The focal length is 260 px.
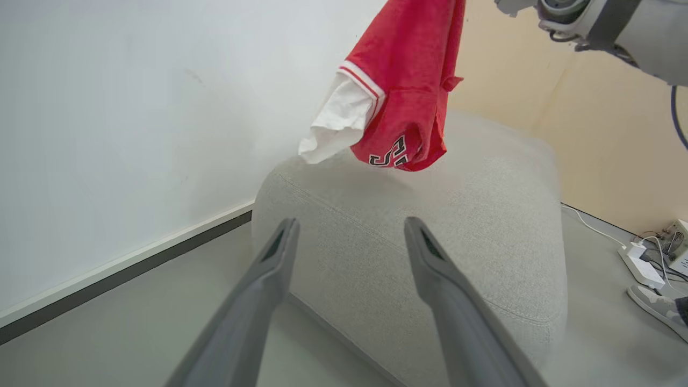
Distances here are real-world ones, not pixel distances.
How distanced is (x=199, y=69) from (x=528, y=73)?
1316 mm

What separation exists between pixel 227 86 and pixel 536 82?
128.2 cm

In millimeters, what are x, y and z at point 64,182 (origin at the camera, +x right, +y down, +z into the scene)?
(-470, -35, 415)

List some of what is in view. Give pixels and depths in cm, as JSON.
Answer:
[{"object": "red jersey", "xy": [408, 81], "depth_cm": 30.2}]

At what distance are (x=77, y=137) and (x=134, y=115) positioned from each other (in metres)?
0.093

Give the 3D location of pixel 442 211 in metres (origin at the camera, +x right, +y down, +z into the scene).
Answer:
(0.160, 0.013, 0.431)

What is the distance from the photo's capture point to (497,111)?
1.273 m

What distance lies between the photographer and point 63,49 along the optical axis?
347 mm

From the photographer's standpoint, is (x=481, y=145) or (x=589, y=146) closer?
(x=481, y=145)

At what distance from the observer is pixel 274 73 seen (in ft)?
2.178

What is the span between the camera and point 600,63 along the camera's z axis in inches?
39.25

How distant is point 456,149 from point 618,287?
0.824 metres

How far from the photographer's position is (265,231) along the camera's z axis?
49.4cm

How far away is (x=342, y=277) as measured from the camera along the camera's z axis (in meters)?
0.424

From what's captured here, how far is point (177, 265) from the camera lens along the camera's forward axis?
2.123ft

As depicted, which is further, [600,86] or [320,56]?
[600,86]

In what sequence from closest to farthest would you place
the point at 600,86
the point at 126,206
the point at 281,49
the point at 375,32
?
1. the point at 375,32
2. the point at 126,206
3. the point at 281,49
4. the point at 600,86

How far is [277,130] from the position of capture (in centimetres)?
76.0
